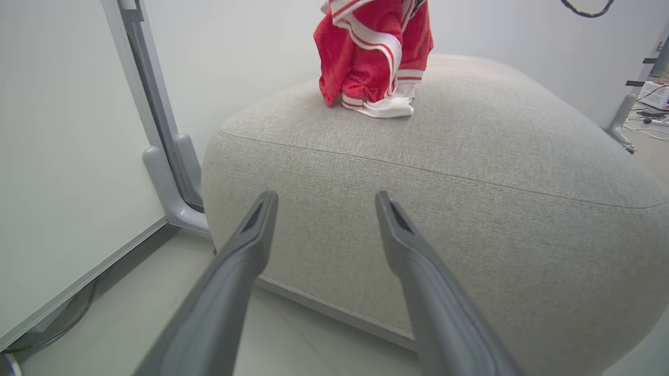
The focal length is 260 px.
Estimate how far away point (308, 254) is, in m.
0.321
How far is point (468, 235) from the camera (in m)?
0.230
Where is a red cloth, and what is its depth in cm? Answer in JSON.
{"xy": [375, 43], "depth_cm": 28.1}
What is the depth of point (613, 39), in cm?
77.6
